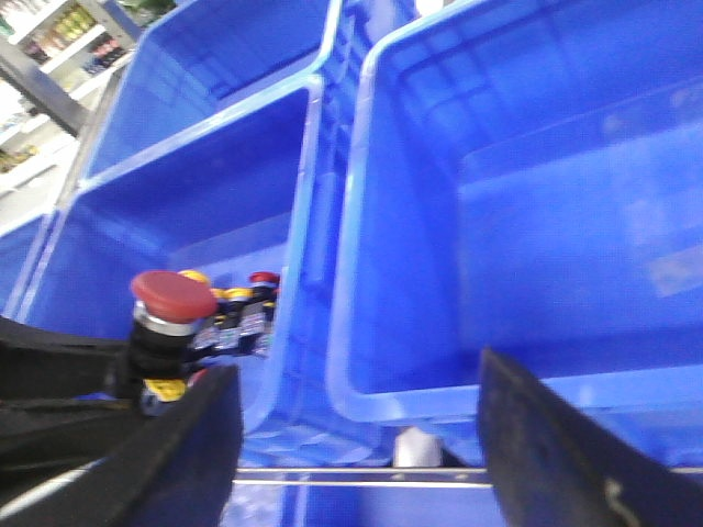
### So how far away from us is the spot at [66, 108] in this picture?
130.1cm

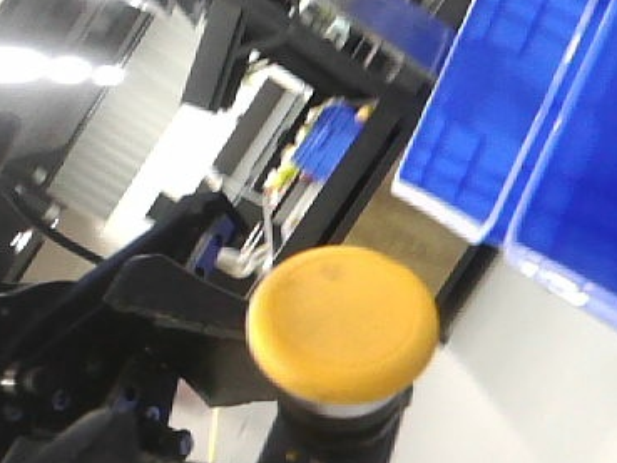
### So how far away from us is the spot at [236, 391] in this picture?
24.8cm

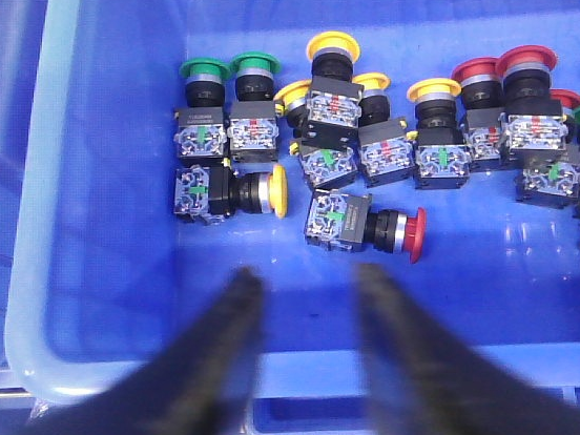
### So how far away from us is the spot at [61, 250] in this picture?
22.3cm

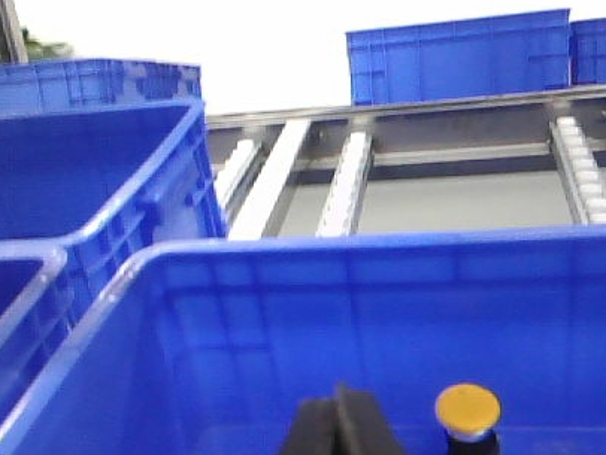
### So how far away from us is the spot at [526, 234] in this picture?
44.8cm

